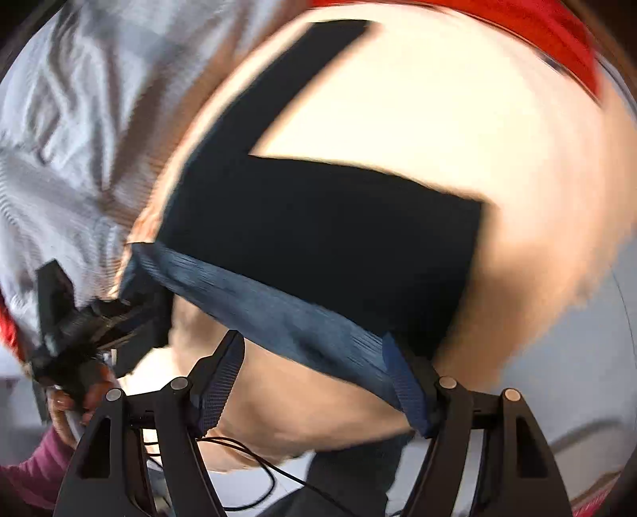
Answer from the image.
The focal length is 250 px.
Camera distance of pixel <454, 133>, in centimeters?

14.2 cm from the camera.

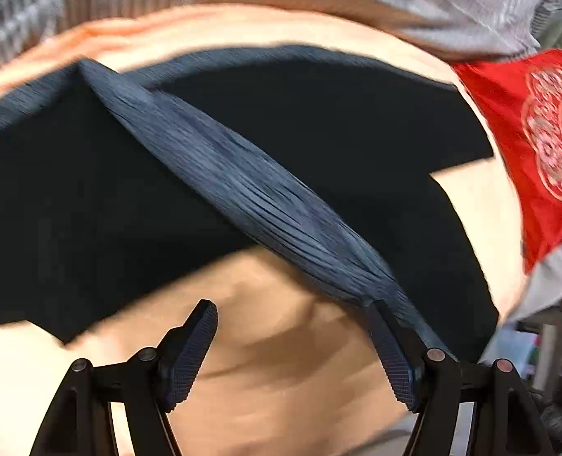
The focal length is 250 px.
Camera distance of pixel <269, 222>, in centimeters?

14.9 cm from the camera.

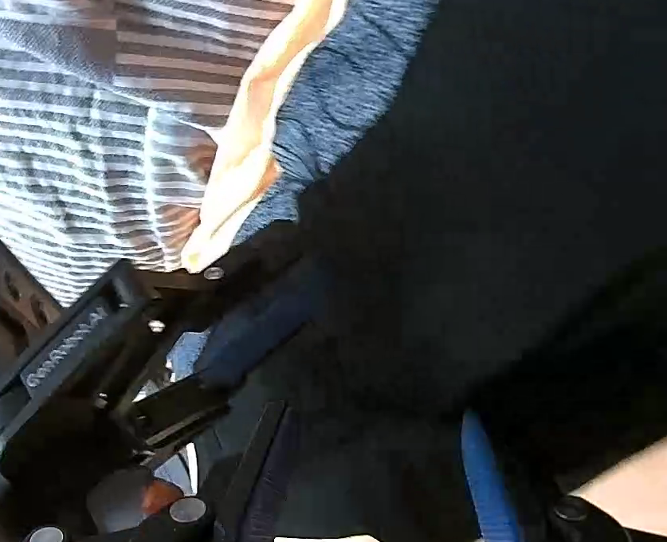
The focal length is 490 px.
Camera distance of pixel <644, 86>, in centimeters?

8.5 cm from the camera.

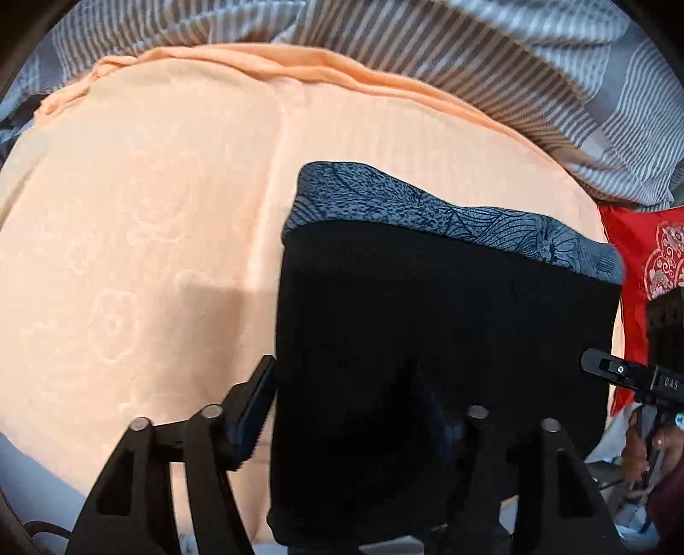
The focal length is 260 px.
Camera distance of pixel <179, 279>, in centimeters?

15.0 cm from the camera.

